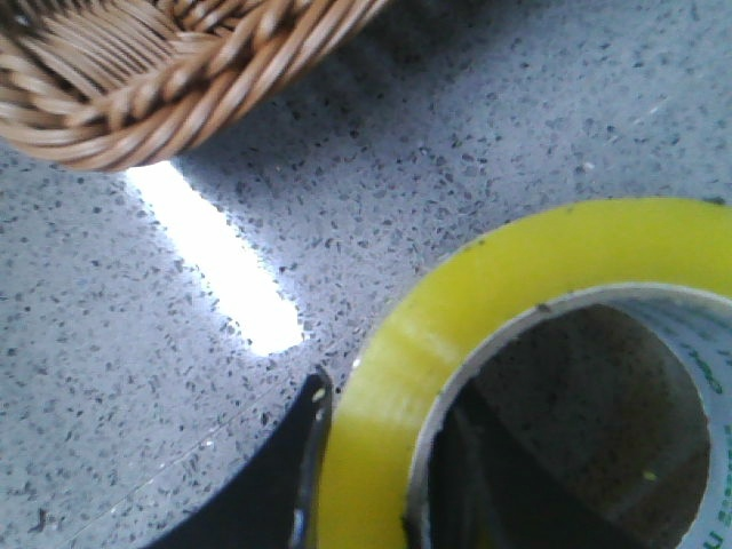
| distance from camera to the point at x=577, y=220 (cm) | 9.1 |
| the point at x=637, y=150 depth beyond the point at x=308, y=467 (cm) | 8.9 |
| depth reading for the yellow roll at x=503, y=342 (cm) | 8.6 |
